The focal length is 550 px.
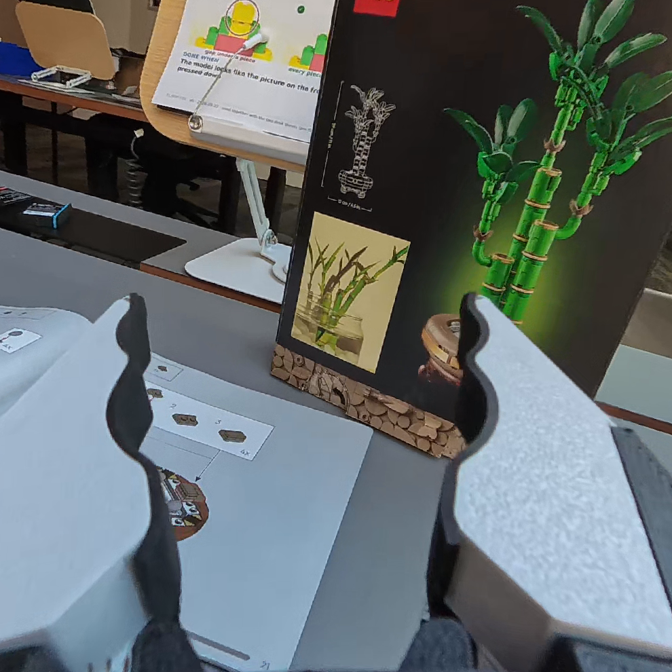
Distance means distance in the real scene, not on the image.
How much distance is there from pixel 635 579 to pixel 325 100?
0.959ft

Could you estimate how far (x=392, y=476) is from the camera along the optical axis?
31.1cm

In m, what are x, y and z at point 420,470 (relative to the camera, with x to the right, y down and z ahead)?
(0.048, 0.078, 0.320)

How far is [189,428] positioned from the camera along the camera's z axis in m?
0.308

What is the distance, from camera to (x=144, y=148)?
6.038ft

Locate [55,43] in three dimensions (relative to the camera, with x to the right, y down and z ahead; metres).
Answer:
(-1.038, -1.075, 1.968)

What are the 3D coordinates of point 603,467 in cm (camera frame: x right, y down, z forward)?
(3.9, 2.0, 8.3)

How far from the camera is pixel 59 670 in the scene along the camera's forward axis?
61 mm

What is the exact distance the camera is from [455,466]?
0.083m

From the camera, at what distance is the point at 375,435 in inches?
13.48

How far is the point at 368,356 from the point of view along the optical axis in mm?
338

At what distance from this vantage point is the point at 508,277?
28.8cm

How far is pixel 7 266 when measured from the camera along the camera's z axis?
454mm
